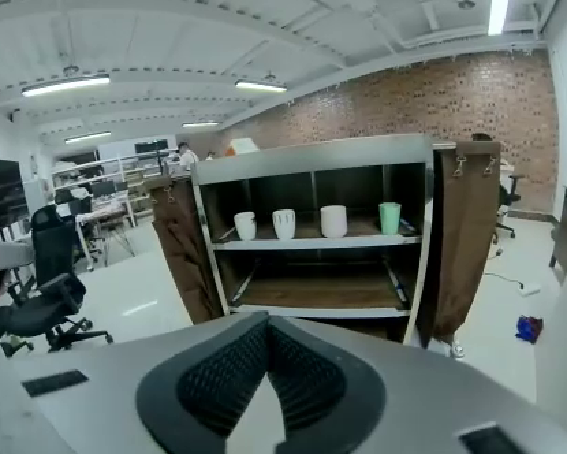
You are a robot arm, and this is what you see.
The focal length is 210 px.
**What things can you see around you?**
I can see a shelf unit with cups on it, brown curtains, office chairs, desks, ceiling lights and a brick wall.

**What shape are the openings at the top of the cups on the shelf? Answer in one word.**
Round

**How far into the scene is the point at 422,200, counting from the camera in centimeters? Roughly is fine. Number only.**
56

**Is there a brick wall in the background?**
Yes, there is.

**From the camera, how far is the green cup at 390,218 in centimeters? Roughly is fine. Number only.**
63

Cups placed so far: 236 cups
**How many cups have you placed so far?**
I have placed 236 cups so far.

